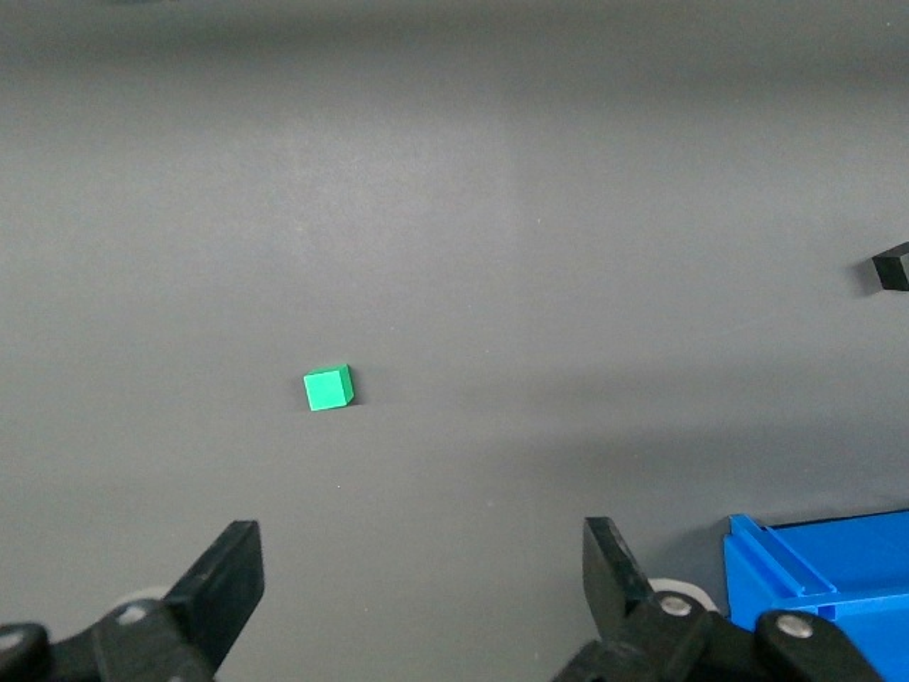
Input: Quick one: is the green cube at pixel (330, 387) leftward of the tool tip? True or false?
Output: True.
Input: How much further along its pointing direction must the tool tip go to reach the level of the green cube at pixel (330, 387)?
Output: 0.379 m.
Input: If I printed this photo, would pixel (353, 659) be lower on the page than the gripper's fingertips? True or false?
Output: True.
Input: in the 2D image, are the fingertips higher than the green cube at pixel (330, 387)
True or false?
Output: False.
